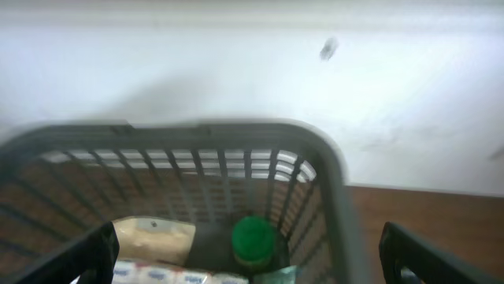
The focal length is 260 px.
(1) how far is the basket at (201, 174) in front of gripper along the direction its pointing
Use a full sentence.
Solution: Looking down the gripper's axis, the fingertips are behind the basket at (201, 174) by 10.5 in.
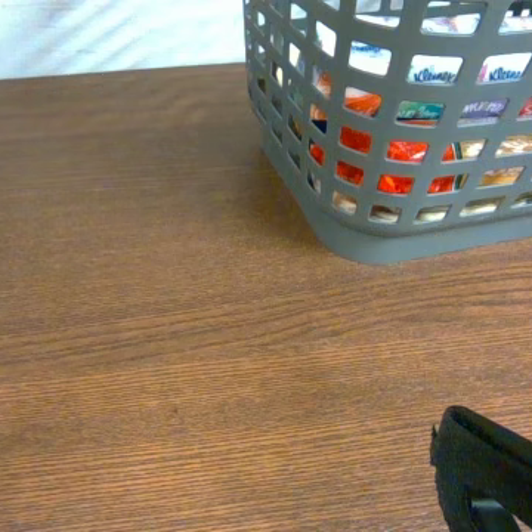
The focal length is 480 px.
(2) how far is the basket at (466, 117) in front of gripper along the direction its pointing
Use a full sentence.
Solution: Looking down the gripper's axis, the fingertips are behind the basket at (466, 117) by 7.5 in.
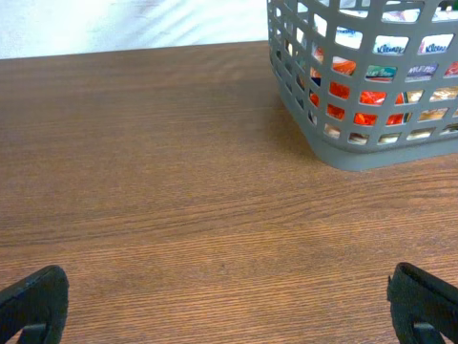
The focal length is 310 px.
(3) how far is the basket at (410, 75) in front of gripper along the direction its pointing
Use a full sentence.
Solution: Looking down the gripper's axis, the fingertips are behind the basket at (410, 75) by 7.4 in.
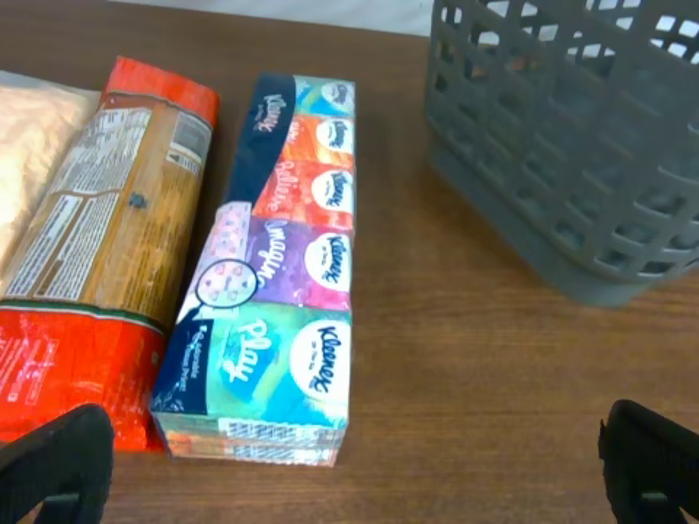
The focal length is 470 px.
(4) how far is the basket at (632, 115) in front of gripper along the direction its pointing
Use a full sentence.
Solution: Looking down the gripper's axis, the fingertips are behind the basket at (632, 115) by 5.9 in.
